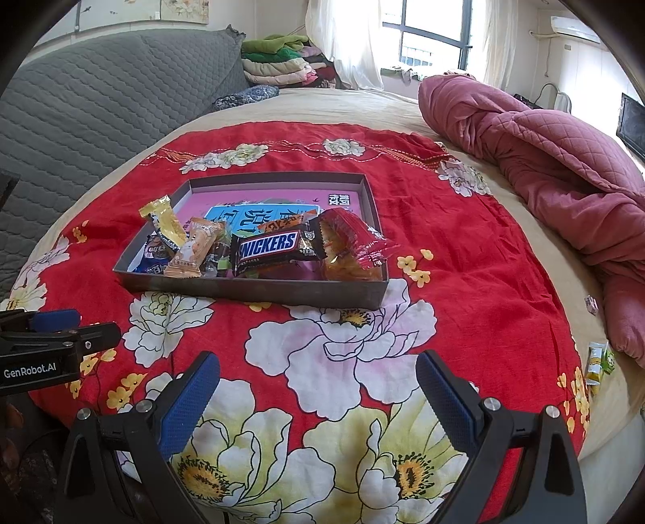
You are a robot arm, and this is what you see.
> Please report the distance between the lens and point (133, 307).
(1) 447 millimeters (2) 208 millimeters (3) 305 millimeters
(2) 208 millimeters
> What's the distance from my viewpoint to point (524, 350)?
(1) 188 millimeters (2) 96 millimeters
(1) 188 millimeters
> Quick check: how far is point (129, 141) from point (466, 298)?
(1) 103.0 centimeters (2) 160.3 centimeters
(1) 103.0 centimeters
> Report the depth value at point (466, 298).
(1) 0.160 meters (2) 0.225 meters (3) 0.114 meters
(2) 0.225 meters
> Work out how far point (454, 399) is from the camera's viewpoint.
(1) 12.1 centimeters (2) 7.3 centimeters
(2) 7.3 centimeters
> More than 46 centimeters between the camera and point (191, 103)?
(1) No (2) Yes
(2) Yes
